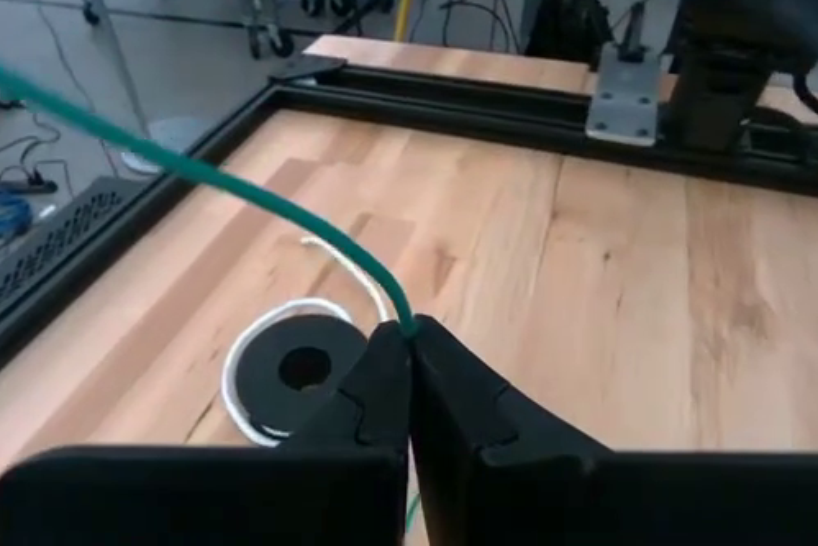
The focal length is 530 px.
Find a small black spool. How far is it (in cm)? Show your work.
Position in the image: (297, 359)
Opposite edges: (248, 411), (340, 319)
Size in pixels = √((340 - 248)² + (411 - 319)²) = 130 px
Physical size ≈ 6.4 cm
Distance from the camera = focal length × physical size / size in pixels = 530 × 6.4 / 130 = 26.1 cm
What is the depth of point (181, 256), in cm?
36.9
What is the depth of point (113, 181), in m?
0.771
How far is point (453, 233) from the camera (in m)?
0.371
